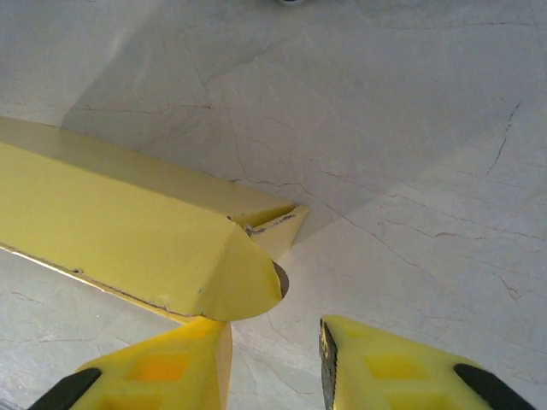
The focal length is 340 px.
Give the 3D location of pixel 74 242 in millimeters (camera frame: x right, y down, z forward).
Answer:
(-55, 10, 94)

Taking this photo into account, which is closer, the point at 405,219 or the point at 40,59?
the point at 405,219

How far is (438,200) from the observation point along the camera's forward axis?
204mm

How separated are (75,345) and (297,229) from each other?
0.660ft

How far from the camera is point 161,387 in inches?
2.37

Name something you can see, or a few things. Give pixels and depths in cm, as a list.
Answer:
- box [111,231]: 9.6 cm

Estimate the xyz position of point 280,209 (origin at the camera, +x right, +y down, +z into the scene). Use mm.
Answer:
(6, 2, 188)

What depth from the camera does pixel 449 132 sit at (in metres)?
0.202

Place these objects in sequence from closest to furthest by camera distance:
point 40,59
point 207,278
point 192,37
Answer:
1. point 207,278
2. point 192,37
3. point 40,59

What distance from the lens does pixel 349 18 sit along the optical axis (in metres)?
0.211

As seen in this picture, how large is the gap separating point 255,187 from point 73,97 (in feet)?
0.527

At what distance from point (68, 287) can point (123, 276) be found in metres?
0.217

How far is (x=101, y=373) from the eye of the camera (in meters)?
0.062

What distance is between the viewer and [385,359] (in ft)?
0.232

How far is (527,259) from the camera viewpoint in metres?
0.195

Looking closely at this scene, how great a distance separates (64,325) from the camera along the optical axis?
26.4 centimetres

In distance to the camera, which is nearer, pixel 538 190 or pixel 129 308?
pixel 538 190

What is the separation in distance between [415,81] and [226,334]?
0.623 ft
